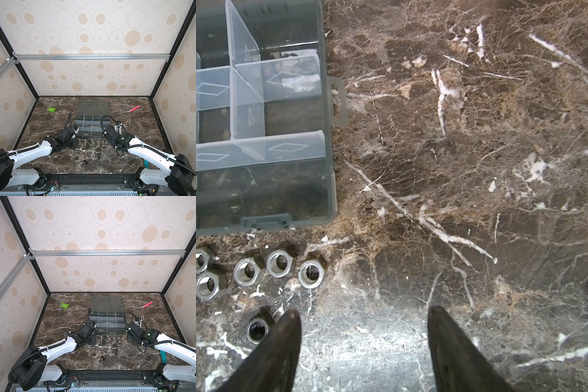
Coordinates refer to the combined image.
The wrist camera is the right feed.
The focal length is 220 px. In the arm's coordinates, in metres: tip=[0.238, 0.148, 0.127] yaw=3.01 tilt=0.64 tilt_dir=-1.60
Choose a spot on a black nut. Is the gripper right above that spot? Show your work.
Black nut: pixel (257, 330)
Where the gripper would land: (373, 272)
Gap right in the picture: about -0.107 m
Gap up in the picture: about -0.047 m
Picture right, in the arm's axes = (cos(yaw), sin(yaw)) = (cos(3.01), sin(3.01)) = (-0.991, 0.131)
Picture up, in the arm's axes = (-sin(yaw), cos(yaw)) = (-0.131, -0.991)
Move = gap right * picture right + gap up * picture up = -0.107 * (-0.991, 0.131) + (-0.047) * (-0.131, -0.991) = (0.112, 0.033) m
New position = tip + move = (0.238, 0.148) + (0.112, 0.033) = (0.350, 0.181) m
Distance to move = sqrt(0.112^2 + 0.033^2) = 0.117 m
Lined up (within 0.02 m)? 0.117 >= 0.02, so no
